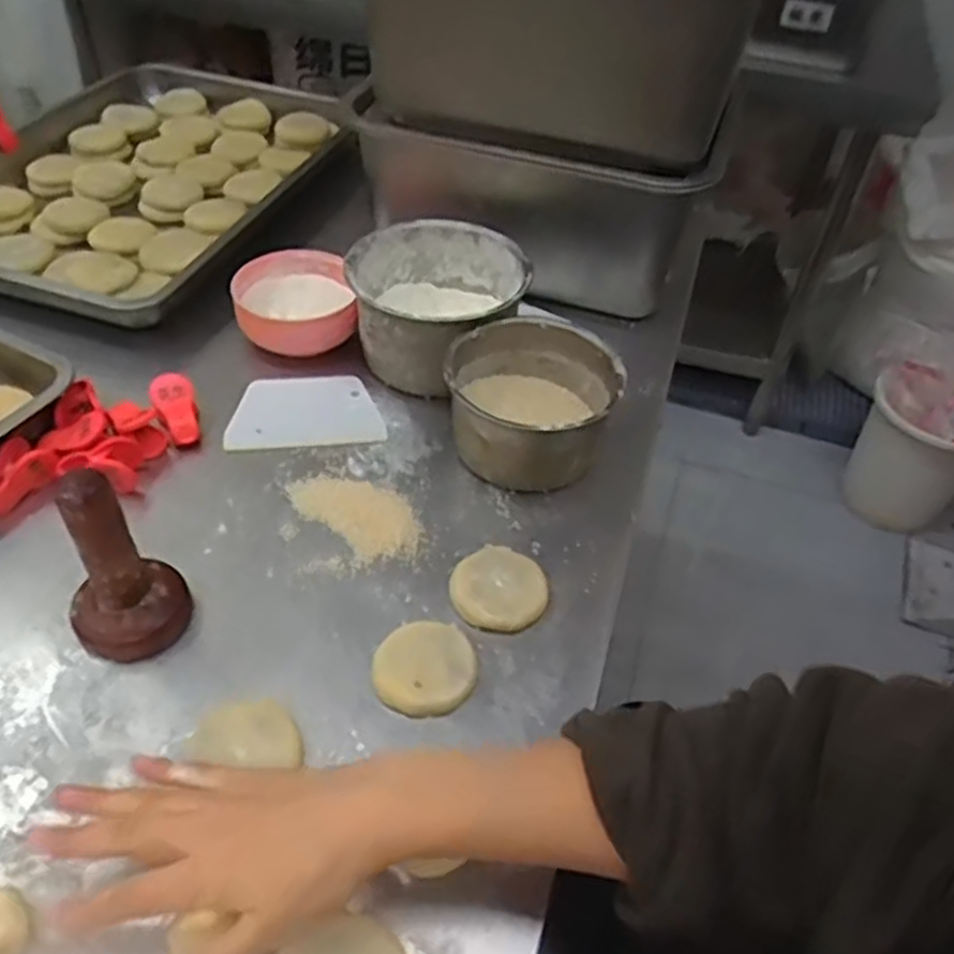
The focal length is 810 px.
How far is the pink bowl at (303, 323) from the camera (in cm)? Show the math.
Endpoints: (231, 301), (355, 301)
Actual size ≈ 11.1 cm
Apparent size = 355 - 231 = 124 px
Depth = focal length × actual size / apparent size = 810 × 11.1 / 124 = 72.5 cm
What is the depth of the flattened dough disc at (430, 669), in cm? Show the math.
Endpoints: (370, 669), (477, 669)
Actual size ≈ 6.6 cm
Apparent size = 477 - 370 = 107 px
Depth = focal length × actual size / apparent size = 810 × 6.6 / 107 = 50.0 cm
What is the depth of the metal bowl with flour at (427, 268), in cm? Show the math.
Endpoints: (344, 272), (533, 272)
Actual size ≈ 16.2 cm
Apparent size = 533 - 344 = 189 px
Depth = focal length × actual size / apparent size = 810 × 16.2 / 189 = 69.4 cm
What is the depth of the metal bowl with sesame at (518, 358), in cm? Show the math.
Endpoints: (444, 378), (627, 378)
Actual size ≈ 14.2 cm
Apparent size = 627 - 444 = 183 px
Depth = focal length × actual size / apparent size = 810 × 14.2 / 183 = 62.9 cm
